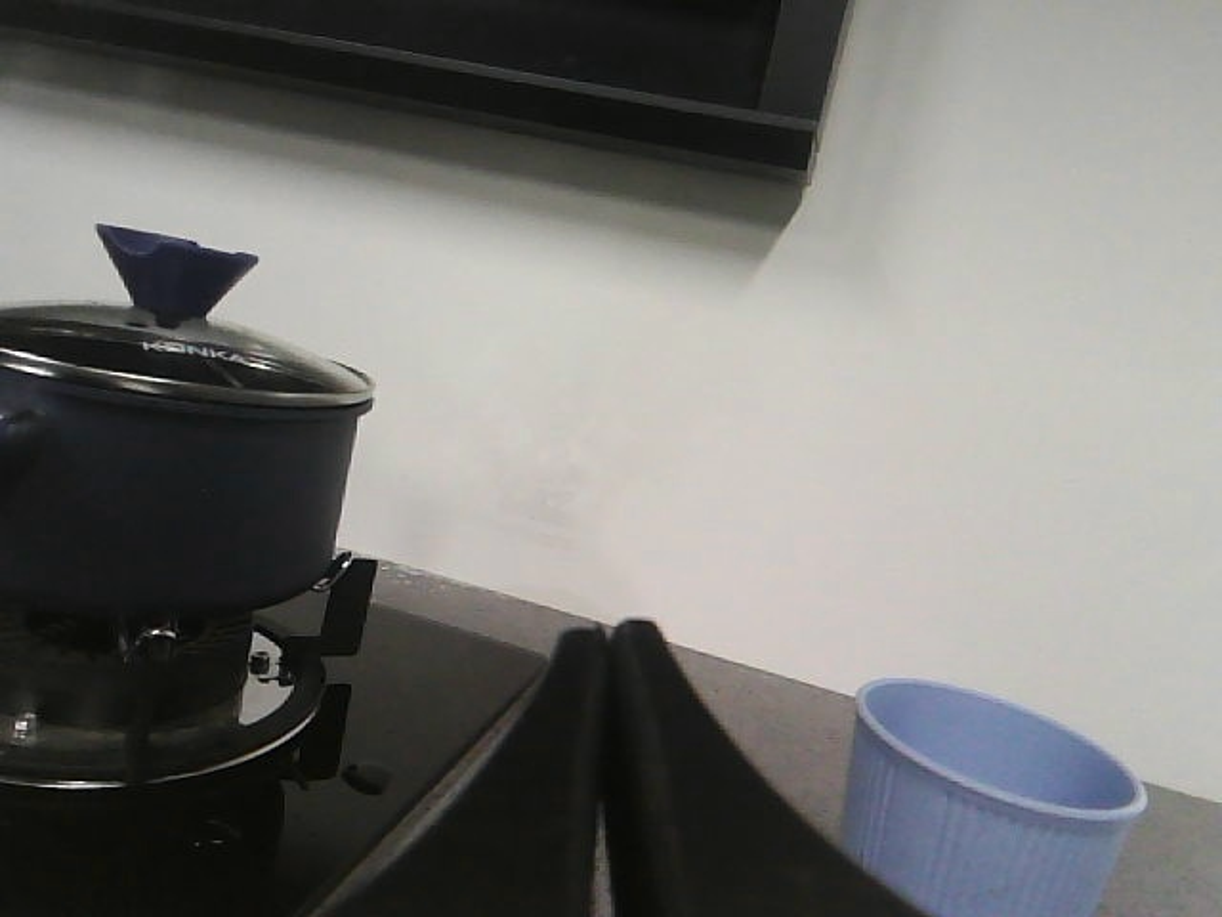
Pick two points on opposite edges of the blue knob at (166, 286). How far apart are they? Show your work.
Physical size ≈ 3.8 cm
Edge pixels: (157, 326), (178, 237)
Size in pixels = √((178 - 157)² + (326 - 237)²) = 91 px
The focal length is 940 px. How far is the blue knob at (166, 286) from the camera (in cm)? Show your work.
Depth = focal length · physical size / size in pixels = 940 · 3.8 / 91 = 39.3 cm
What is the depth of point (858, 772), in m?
0.292
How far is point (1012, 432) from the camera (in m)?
0.570
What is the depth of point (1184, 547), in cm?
55.7
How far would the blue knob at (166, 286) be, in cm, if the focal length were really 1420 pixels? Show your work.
Depth = focal length · physical size / size in pixels = 1420 · 3.8 / 91 = 59.3 cm
